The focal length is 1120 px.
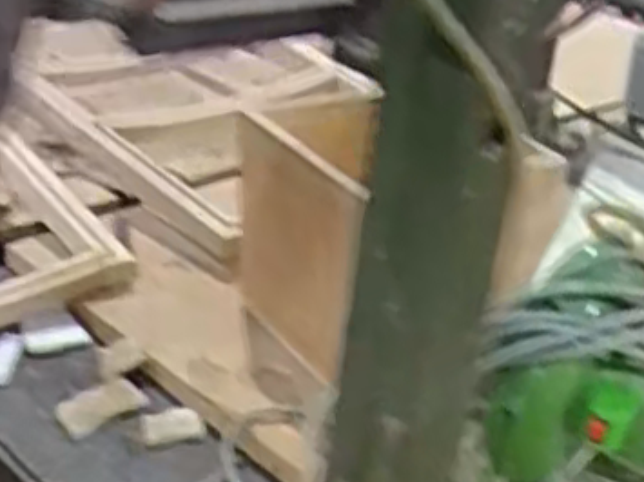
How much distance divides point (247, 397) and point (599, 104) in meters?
1.41

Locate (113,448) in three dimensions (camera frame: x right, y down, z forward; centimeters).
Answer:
(-19.8, 19.6, 107.2)

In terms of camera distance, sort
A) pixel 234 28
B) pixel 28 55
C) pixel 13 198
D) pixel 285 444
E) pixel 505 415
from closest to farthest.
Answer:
pixel 234 28, pixel 505 415, pixel 285 444, pixel 13 198, pixel 28 55

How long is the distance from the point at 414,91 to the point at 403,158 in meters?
0.04

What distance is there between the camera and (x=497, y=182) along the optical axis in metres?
0.69

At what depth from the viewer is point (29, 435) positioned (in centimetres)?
105.3

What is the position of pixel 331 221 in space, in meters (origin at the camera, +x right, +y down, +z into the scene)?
(0.009, -0.018, 1.068)

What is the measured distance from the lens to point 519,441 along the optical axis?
879mm

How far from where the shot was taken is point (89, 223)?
55.63 inches

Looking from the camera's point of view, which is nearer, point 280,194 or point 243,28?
point 243,28

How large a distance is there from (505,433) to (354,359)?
175 mm

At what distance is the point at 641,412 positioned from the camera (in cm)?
85.2

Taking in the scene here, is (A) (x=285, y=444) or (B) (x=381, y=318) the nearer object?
(B) (x=381, y=318)

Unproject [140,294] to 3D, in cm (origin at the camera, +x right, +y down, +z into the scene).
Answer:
(-20.4, 6.0, 126.5)

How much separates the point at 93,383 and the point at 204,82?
80.2cm

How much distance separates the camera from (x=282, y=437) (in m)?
1.06

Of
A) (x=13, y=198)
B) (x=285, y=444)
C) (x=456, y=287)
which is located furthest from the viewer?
(x=13, y=198)

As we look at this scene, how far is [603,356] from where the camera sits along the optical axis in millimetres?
828

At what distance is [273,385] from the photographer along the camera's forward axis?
44.05 inches

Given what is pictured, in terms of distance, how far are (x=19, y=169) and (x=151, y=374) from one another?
1.577 feet

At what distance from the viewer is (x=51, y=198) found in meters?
1.46

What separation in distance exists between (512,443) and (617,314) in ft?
0.43

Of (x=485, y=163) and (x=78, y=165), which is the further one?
(x=78, y=165)
